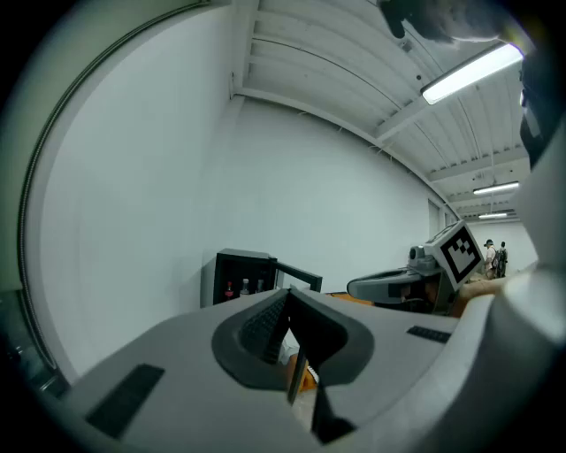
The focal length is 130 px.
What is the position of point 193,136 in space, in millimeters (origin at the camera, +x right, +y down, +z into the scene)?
(-644, -618, 723)

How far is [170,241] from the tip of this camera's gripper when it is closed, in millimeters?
982

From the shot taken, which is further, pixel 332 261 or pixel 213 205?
pixel 332 261

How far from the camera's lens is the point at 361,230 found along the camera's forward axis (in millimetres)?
1514

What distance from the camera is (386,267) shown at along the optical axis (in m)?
1.629

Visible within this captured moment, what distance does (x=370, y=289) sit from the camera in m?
0.159

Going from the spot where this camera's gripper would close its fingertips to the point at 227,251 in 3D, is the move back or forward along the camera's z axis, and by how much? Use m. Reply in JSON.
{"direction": "forward", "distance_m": 0.775}

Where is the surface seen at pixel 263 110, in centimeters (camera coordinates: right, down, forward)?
(-26.2, -134.7, 127.0)

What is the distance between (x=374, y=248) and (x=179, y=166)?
7.084 feet

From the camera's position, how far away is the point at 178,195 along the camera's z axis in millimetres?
745

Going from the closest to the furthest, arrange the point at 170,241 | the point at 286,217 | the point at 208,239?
the point at 170,241
the point at 208,239
the point at 286,217

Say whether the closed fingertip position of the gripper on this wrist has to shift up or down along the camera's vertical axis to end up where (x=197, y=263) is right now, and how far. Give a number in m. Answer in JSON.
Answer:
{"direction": "down", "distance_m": 0.260}

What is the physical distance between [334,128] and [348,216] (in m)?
1.211

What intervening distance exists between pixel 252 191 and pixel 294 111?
120.4 centimetres

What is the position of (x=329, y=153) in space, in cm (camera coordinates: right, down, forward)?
(52.9, -86.6, 146.0)

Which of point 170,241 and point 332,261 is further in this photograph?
point 332,261

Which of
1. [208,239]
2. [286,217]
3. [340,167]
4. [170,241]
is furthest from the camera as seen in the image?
[340,167]

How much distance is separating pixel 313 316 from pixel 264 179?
1280mm

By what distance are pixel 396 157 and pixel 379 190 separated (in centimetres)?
78.9

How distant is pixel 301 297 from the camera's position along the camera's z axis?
9.0 cm

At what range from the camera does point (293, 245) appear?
1.265 meters

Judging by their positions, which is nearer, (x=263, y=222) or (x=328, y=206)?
(x=263, y=222)

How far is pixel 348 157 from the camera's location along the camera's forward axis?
153.9cm

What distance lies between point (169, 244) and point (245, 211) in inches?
25.91

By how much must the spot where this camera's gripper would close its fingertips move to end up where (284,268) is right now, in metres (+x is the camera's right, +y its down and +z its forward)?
(-0.015, 0.187, 0.610)

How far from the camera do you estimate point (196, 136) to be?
2.535 feet

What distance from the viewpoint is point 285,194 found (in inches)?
50.24
